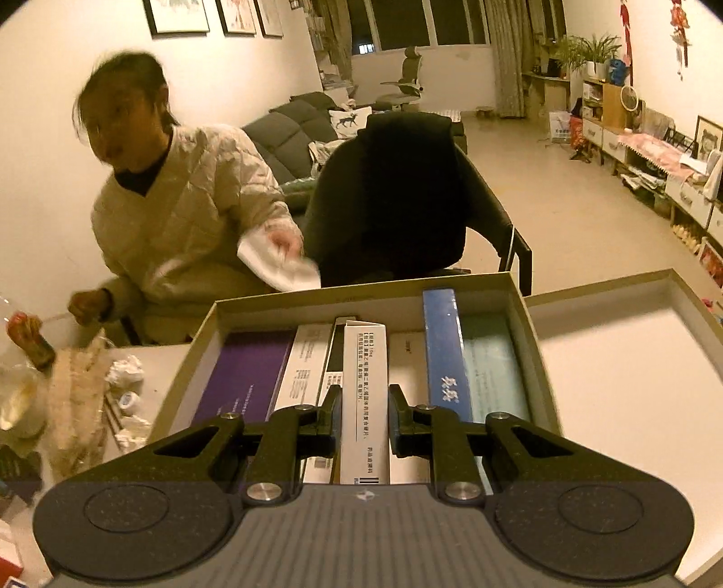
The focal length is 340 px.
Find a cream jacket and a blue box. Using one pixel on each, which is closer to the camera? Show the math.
Cream jacket: pixel (180, 217), depth ~ 55.8 cm
Blue box: pixel (445, 353), depth ~ 18.8 cm
Compare the depths: 18.8 < 55.8
Answer: blue box
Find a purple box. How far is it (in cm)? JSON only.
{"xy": [246, 375], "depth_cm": 23.7}
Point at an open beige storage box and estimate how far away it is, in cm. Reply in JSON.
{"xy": [533, 343], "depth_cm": 18.9}
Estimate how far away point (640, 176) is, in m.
1.683
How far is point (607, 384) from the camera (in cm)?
25.0
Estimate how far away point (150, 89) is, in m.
0.392
